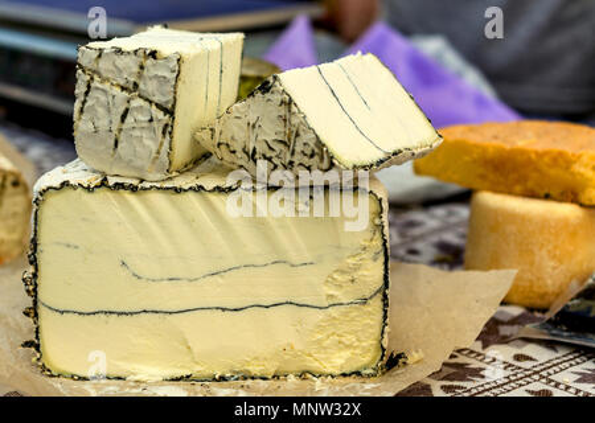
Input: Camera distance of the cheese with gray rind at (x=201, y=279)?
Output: The depth of the cheese with gray rind at (x=201, y=279) is 66.0 cm.
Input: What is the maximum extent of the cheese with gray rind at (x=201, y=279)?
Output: Physically, the cheese with gray rind at (x=201, y=279) is about 19.0 cm in length.
